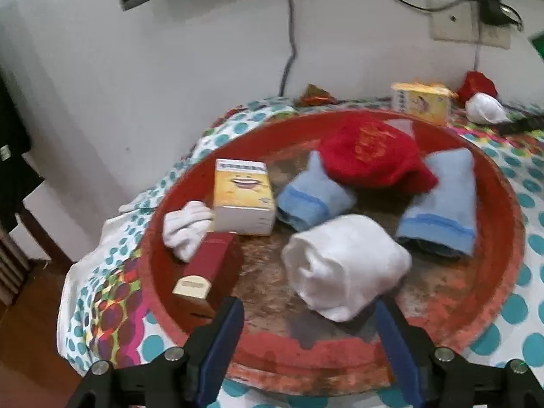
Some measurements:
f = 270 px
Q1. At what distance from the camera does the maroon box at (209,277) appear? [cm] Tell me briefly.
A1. Roughly 17.2 cm from the viewpoint.

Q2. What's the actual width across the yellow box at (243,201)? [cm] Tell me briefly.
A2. About 4.9 cm, judging by the image.

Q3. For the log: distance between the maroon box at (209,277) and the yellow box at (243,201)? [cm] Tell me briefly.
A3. My estimate is 6.8 cm.

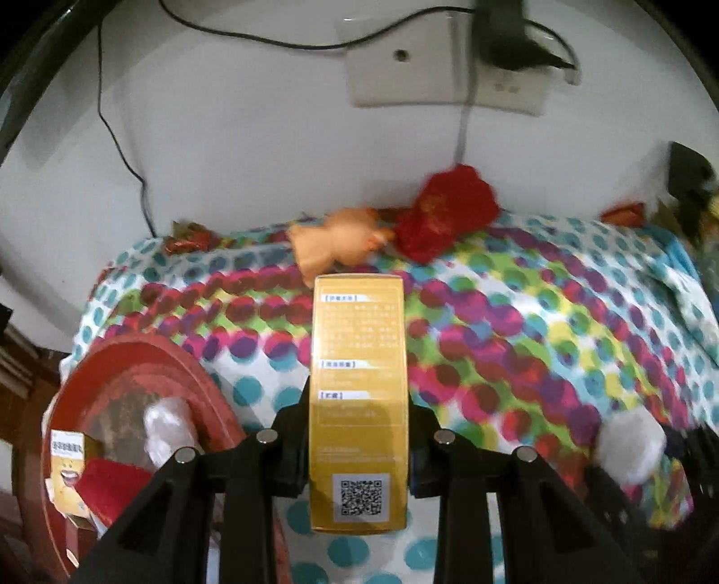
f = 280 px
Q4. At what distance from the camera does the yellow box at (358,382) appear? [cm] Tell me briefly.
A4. Roughly 7.8 cm from the viewpoint.

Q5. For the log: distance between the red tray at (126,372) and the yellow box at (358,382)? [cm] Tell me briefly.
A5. My estimate is 26.5 cm.

